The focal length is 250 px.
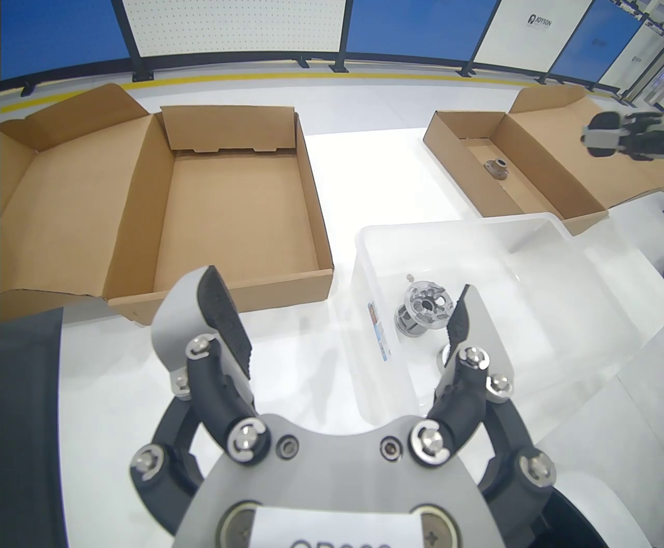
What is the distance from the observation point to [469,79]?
6.131 feet

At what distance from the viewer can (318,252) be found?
13.04 inches

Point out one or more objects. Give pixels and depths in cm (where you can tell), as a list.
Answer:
- bench (363, 170): 45.1 cm
- clear bin (456, 223)
- toothed hub (424, 309): 27.5 cm

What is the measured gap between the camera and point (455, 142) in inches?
17.41

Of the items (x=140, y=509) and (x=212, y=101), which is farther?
(x=212, y=101)

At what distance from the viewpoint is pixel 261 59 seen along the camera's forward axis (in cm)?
146.4

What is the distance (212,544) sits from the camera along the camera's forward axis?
4.6cm

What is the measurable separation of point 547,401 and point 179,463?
1.338ft

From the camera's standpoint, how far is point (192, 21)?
1.170 metres

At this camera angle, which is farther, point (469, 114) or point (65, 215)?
point (469, 114)

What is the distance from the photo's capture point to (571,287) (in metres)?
0.306

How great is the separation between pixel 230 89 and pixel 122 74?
1.936 ft

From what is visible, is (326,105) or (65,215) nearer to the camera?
(65,215)

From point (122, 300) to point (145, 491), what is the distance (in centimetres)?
21.7

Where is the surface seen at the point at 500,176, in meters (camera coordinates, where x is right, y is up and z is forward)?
(0.360, 0.203, 0.489)

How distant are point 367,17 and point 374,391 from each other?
211.3cm

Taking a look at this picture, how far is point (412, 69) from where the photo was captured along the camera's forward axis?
70.43 inches

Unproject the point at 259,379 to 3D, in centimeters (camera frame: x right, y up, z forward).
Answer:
(-7.0, -11.3, 26.9)
